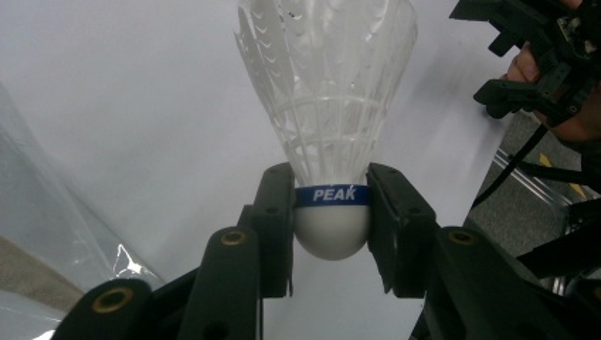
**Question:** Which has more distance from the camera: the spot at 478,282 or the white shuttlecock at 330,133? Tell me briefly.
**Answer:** The white shuttlecock at 330,133 sits farther back.

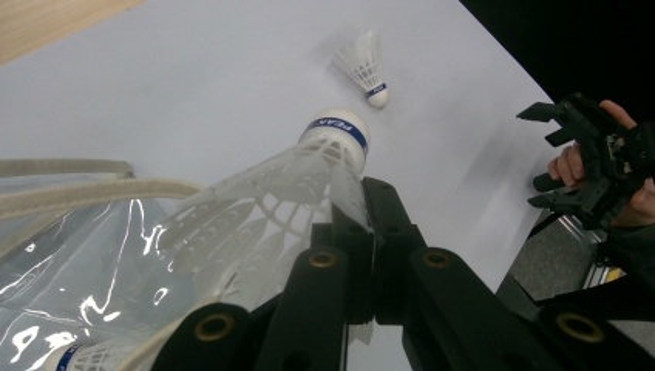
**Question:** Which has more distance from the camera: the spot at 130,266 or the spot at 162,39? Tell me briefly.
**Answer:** The spot at 162,39 sits farther back.

